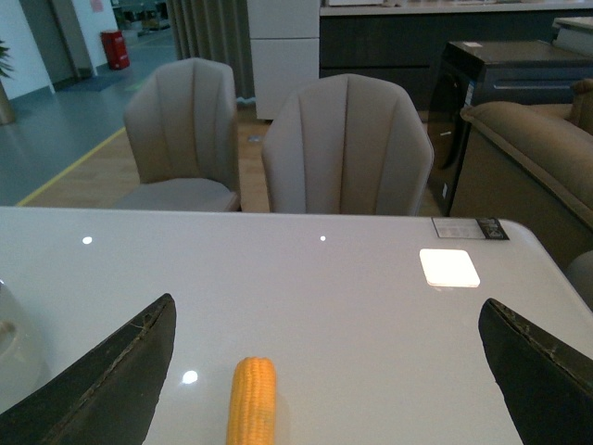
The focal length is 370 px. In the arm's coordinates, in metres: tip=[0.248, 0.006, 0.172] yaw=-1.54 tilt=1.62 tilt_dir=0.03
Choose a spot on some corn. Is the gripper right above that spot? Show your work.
Corn: at (252, 401)
Where the gripper would land: below the picture
Error right in the picture ≈ -0.063 m
Error up in the picture ≈ 0.179 m
Picture right, in the arm's axes = (cos(yaw), sin(yaw)) = (cos(-1.54), sin(-1.54)) = (0.031, -1.000)
Picture up, in the arm's axes = (-sin(yaw), cos(yaw)) = (1.000, 0.031)
Move = error right × picture right + error up × picture up = -0.063 × (0.031, -1.000) + 0.179 × (1.000, 0.031) = (0.177, 0.069) m
New position = tip + move = (0.248, 0.006) + (0.177, 0.069) = (0.425, 0.075) m
Distance to move = √(0.177² + 0.069²) = 0.190 m
Lined up (within 0.02 m)? 0.190 ≥ 0.02, so no
